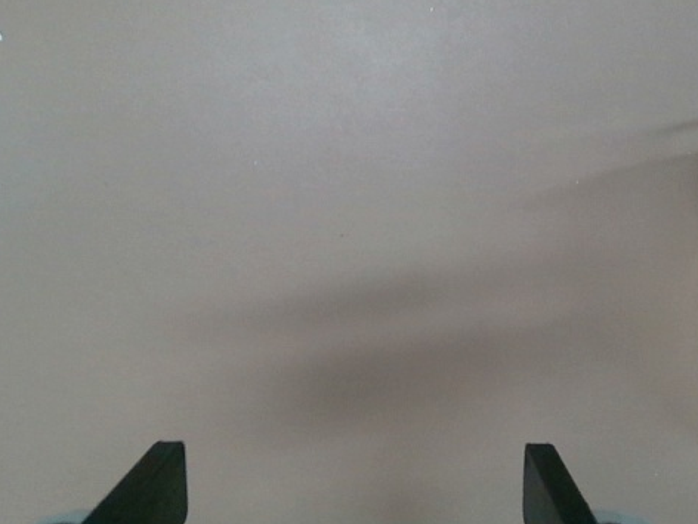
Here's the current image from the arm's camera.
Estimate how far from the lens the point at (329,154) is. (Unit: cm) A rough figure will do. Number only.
55
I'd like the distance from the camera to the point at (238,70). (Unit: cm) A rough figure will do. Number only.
54
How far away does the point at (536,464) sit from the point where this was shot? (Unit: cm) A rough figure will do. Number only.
14
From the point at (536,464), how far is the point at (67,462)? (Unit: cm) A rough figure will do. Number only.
62
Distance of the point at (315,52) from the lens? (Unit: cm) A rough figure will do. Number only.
53
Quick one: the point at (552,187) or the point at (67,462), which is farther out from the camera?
point at (67,462)
